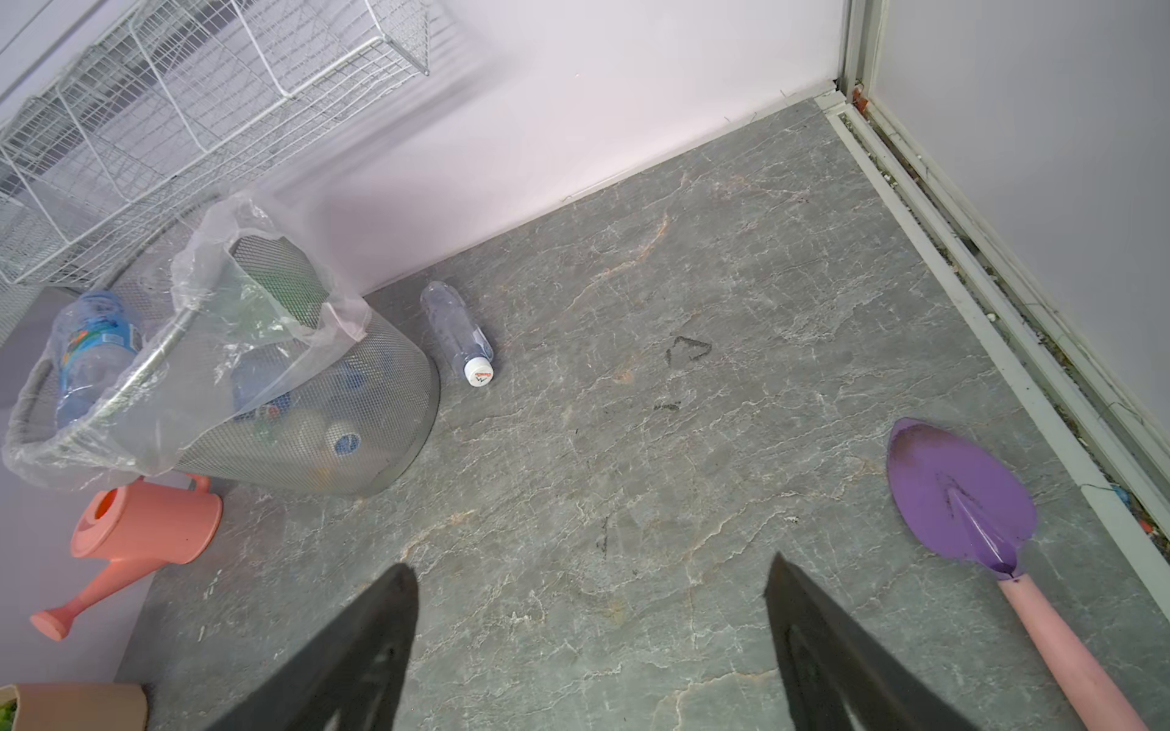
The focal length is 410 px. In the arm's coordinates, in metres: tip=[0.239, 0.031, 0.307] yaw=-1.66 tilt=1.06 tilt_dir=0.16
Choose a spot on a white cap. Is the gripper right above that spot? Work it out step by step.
White cap: pixel (477, 369)
Spot straight below the gripper: (733, 605)
Offset right in the picture ≈ -0.255 m
Offset up in the picture ≈ 0.235 m
Picture right, in the arm's axes = (cos(yaw), sin(yaw)) = (cos(-1.66), sin(-1.66)) = (-0.089, -0.996)
Picture up, in the arm's axes = (-sin(yaw), cos(yaw)) = (0.996, -0.089)
Move = offset right × picture right + offset up × picture up = -0.255 × (-0.089, -0.996) + 0.235 × (0.996, -0.089) = (0.257, 0.233) m
Goal = tip + move = (0.239, 0.031) + (0.257, 0.233) = (0.496, 0.264) m
Distance to move = √(0.257² + 0.233²) = 0.347 m
Lined up (within 0.02 m)? 0.347 ≥ 0.02, so no
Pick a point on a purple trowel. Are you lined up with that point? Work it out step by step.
Purple trowel: pixel (964, 504)
Spot straight below the gripper: (733, 605)
Offset right in the picture ≈ 0.166 m
Offset up in the picture ≈ 0.054 m
Picture right, in the arm's axes = (cos(yaw), sin(yaw)) = (cos(-1.66), sin(-1.66)) = (-0.089, -0.996)
Picture up, in the arm's axes = (-sin(yaw), cos(yaw)) = (0.996, -0.089)
Move = offset right × picture right + offset up × picture up = 0.166 × (-0.089, -0.996) + 0.054 × (0.996, -0.089) = (0.039, -0.170) m
Goal = tip + move = (0.239, 0.031) + (0.039, -0.170) = (0.278, -0.139) m
Distance to move = √(0.039² + (-0.170)²) = 0.174 m
Lined up (within 0.02 m)? 0.174 ≥ 0.02, so no
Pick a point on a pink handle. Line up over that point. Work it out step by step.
Pink handle: pixel (1078, 686)
Spot straight below the gripper: (733, 605)
Offset right in the picture ≈ 0.183 m
Offset up in the picture ≈ -0.041 m
Picture right, in the arm's axes = (cos(yaw), sin(yaw)) = (cos(-1.66), sin(-1.66)) = (-0.089, -0.996)
Picture up, in the arm's axes = (-sin(yaw), cos(yaw)) = (0.996, -0.089)
Move = offset right × picture right + offset up × picture up = 0.183 × (-0.089, -0.996) + (-0.041) × (0.996, -0.089) = (-0.057, -0.179) m
Goal = tip + move = (0.239, 0.031) + (-0.057, -0.179) = (0.182, -0.148) m
Distance to move = √((-0.057)² + (-0.179)²) = 0.188 m
Already lined up (within 0.02 m)? 0.188 ≥ 0.02, so no
